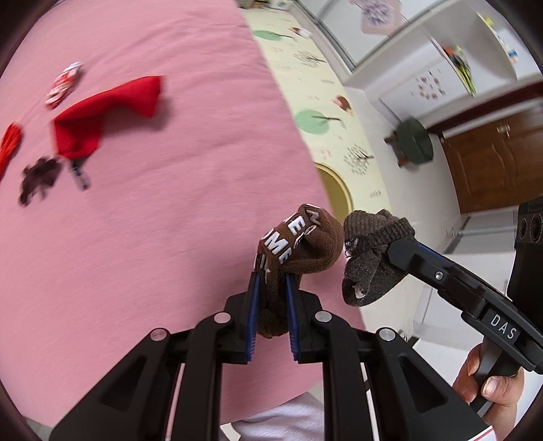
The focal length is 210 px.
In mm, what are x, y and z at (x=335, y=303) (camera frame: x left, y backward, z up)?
(-92, -284, -112)

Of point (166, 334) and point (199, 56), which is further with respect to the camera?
point (199, 56)

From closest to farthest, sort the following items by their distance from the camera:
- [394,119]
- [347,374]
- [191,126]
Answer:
[347,374]
[191,126]
[394,119]

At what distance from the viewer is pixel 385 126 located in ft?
4.01

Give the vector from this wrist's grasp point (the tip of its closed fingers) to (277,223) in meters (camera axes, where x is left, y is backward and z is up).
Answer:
(-0.006, -0.138, 0.040)

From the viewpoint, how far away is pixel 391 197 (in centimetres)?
114.4

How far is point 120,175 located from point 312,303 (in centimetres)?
24.9

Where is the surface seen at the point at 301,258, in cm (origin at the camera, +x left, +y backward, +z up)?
(-1.6, -11.1, -1.7)

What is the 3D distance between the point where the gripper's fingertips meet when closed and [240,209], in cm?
13.9

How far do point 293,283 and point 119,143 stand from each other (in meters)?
0.27

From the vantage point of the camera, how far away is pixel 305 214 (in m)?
0.12

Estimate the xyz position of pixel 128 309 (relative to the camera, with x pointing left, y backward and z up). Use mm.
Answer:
(168, -188, -96)

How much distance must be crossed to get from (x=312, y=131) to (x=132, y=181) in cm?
92.3

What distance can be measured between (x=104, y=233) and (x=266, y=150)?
237 millimetres

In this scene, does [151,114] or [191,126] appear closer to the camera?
[151,114]

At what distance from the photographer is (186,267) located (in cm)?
22.0

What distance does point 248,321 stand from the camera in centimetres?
7.8

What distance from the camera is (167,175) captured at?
0.728 ft

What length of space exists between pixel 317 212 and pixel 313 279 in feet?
0.60

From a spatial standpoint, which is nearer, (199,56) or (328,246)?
(328,246)

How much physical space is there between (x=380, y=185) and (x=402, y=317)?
2.959 feet

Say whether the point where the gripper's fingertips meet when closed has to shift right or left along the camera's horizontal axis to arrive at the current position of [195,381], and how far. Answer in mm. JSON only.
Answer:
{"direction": "left", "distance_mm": 22}

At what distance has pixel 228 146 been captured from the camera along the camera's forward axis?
0.26 m

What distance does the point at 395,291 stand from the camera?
1.11 meters

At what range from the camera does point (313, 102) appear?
0.97 metres

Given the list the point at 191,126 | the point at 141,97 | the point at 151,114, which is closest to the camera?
the point at 141,97

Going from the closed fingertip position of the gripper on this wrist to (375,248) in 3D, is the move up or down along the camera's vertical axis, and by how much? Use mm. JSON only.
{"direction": "up", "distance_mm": 20}
